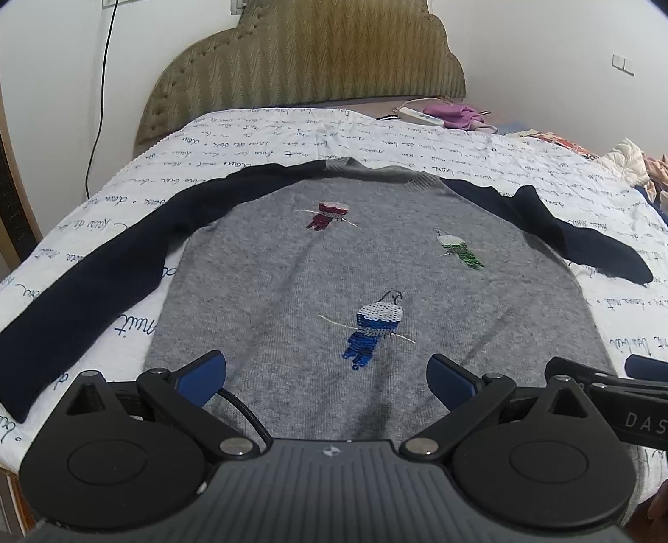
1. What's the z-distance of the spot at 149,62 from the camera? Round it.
Roughly 27 in from the viewpoint.
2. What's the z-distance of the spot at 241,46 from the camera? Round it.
Roughly 32 in from the viewpoint.
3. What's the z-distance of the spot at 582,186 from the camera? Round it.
Roughly 22 in from the viewpoint.
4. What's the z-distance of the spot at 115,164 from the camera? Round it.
Roughly 30 in from the viewpoint.
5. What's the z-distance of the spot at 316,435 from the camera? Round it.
Roughly 6 in from the viewpoint.
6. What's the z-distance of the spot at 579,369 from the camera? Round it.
Roughly 5 in from the viewpoint.
